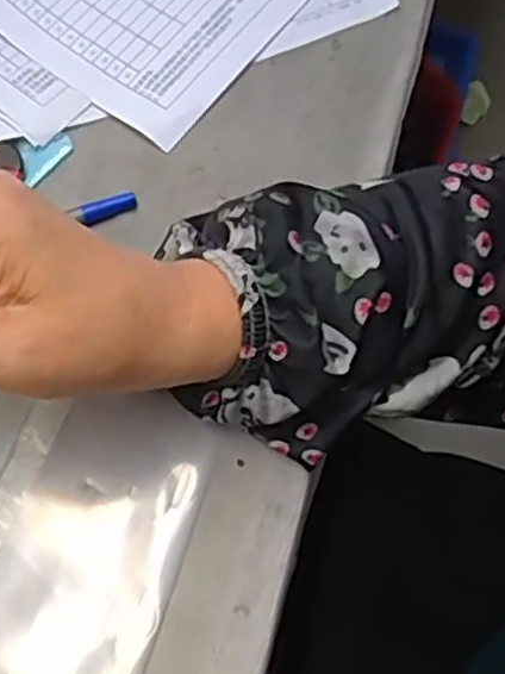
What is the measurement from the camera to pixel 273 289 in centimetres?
26.5

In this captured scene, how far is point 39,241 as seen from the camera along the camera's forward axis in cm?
22.0

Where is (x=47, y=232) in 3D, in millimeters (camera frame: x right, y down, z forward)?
(-59, -30, 223)

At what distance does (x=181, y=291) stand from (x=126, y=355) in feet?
0.099

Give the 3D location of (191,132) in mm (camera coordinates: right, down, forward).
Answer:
(-29, -94, 366)

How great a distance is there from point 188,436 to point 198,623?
0.067 meters

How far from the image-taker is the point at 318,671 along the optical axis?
1.471ft

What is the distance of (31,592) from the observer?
0.953ft

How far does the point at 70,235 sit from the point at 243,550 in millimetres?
141

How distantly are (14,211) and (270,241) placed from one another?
8.9cm

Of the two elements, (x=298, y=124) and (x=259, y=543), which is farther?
(x=298, y=124)

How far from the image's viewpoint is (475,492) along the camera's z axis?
0.452 metres

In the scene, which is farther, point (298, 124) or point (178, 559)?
point (298, 124)

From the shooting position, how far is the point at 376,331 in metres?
0.286

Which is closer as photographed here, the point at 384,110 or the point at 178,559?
the point at 178,559

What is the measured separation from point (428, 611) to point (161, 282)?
26.2 centimetres

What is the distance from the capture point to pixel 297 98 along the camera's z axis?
0.378 m

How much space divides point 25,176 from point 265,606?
0.203 meters

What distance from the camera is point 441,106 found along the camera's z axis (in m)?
1.154

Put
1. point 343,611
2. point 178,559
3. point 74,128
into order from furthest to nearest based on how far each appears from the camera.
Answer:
point 343,611 → point 74,128 → point 178,559

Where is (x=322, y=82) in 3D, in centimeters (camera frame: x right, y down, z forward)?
(3.2, -12.0, 38.3)

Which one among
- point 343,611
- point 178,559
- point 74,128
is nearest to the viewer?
point 178,559

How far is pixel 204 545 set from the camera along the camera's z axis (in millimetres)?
306
